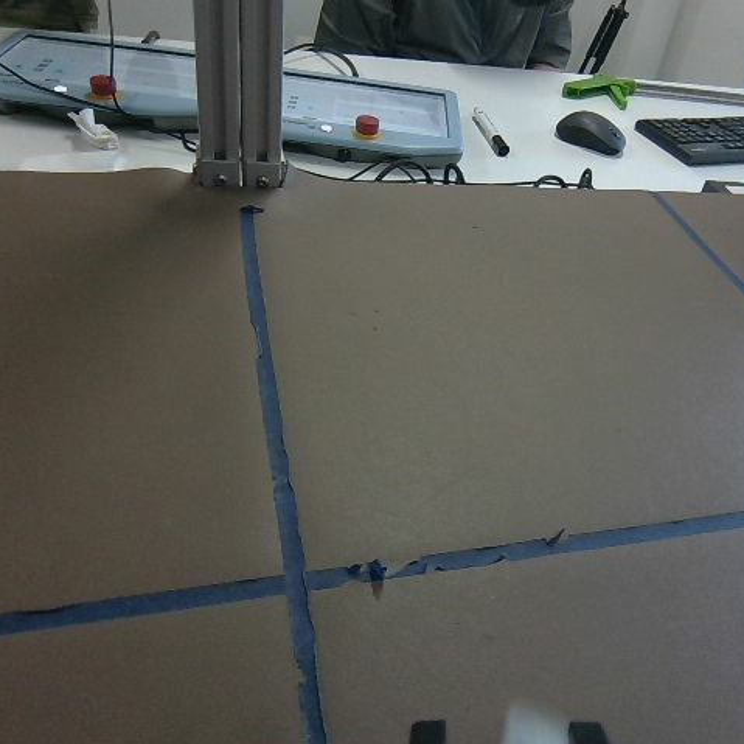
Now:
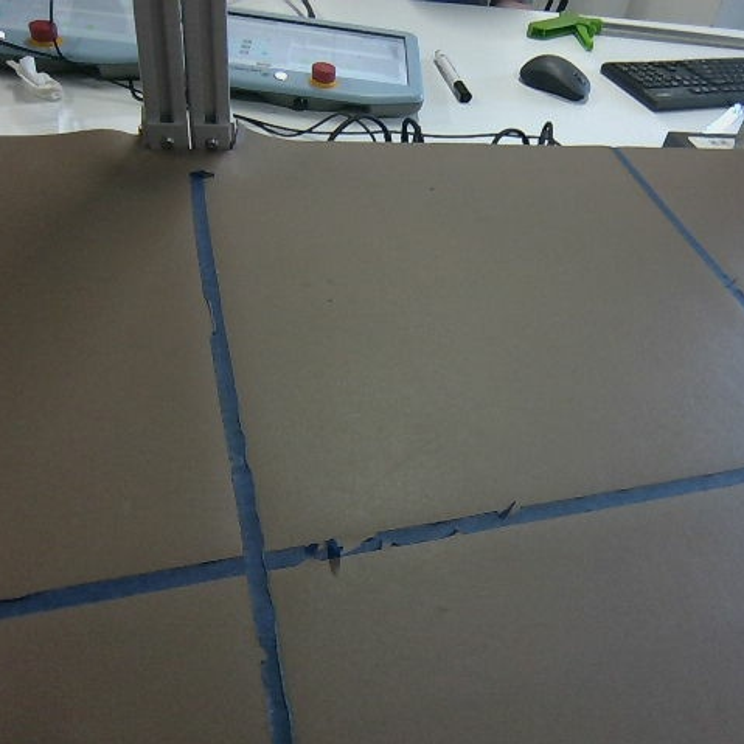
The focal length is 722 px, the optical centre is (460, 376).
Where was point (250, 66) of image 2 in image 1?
[297, 119]
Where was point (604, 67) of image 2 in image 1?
[639, 124]
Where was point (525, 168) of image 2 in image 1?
[567, 208]
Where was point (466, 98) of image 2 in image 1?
[504, 151]
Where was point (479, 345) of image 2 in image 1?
[523, 375]
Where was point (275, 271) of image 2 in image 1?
[320, 300]
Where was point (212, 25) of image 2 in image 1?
[268, 71]
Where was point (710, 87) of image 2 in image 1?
out of view
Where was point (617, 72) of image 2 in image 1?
[651, 128]
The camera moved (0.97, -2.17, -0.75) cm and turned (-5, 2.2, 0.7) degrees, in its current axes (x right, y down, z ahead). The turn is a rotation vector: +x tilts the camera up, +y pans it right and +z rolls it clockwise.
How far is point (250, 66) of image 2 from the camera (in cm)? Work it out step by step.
Match in image 1: (297, 119)
Lens distortion: small
Corrected for the turn = (297, 119) rotated by (5, -2.2, -0.7) degrees = (257, 45)
Disparity in y = 45 - 66 = -21 px
Pixels from centre = 45 - 376 = -331 px
Depth = (focal length * move down - pixels from centre * move ahead) / disparity = (722 * (-2.17) - (-331) * (-0.75)) / (-21) = (-1566.74 - 248.25) / (-21) = -1814.99 / (-21) = 86.4 cm
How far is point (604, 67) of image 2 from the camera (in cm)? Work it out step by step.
Match in image 1: (639, 124)
Lens distortion: small
Corrected for the turn = (639, 124) rotated by (5, -2.2, -0.7) degrees = (612, 51)
Disparity in y = 51 - 67 = -16 px
Pixels from centre = 51 - 376 = -325 px
Depth = (focal length * move down - pixels from centre * move ahead) / disparity = (722 * (-2.17) - (-325) * (-0.75)) / (-16) = (-1566.74 - 243.75) / (-16) = -1810.49 / (-16) = 113.2 cm
